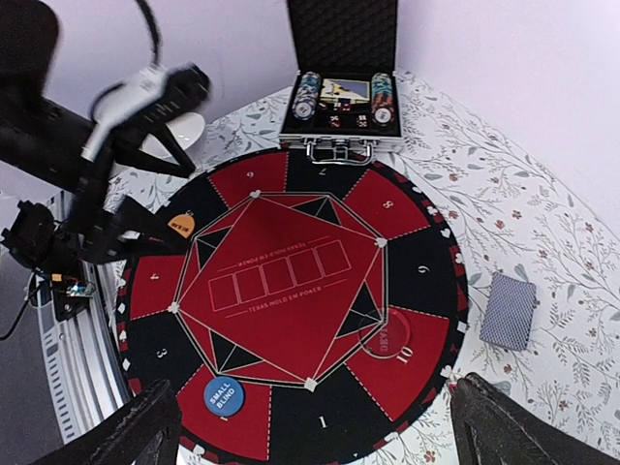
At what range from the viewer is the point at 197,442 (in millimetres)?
310

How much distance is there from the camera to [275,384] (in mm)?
344

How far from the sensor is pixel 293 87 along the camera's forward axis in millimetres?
600

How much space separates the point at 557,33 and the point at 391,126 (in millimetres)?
319

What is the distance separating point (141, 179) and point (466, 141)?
59.0 cm

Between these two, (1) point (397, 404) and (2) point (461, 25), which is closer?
(1) point (397, 404)

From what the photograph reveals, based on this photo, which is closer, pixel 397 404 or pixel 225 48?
pixel 397 404

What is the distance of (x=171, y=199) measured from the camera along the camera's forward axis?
512mm

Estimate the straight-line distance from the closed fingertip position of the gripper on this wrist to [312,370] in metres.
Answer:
0.278

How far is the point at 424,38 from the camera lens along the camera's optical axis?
559 mm

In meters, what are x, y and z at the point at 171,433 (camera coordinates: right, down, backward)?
(-0.046, 0.067, -0.089)

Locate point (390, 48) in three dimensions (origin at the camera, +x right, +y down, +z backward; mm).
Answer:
(152, -347, -556)

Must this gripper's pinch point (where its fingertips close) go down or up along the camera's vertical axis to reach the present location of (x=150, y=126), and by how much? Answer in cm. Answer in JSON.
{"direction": "up", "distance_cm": 13.2}

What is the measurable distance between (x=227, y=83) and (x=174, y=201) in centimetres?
30.4

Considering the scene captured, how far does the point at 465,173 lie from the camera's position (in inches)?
19.11

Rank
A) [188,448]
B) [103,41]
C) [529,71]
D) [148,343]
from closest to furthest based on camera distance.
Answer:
[188,448] → [148,343] → [529,71] → [103,41]

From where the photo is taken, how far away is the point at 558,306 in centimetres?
35.1

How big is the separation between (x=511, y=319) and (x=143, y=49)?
715mm

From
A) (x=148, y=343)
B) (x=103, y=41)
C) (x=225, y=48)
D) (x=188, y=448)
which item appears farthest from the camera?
(x=225, y=48)

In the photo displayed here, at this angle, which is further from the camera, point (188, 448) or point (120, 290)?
point (120, 290)

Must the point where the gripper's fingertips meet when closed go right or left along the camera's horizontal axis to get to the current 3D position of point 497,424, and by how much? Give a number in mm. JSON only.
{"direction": "right", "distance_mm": 48}

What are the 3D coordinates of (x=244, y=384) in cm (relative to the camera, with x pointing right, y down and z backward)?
(-7.7, 17.6, -34.7)

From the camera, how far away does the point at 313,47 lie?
1.910ft

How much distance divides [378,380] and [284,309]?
14.0cm

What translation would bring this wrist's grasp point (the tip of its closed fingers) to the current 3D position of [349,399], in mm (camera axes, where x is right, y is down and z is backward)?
(40, 132, -234)

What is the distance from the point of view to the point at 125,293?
423 millimetres

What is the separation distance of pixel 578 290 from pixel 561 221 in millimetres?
118
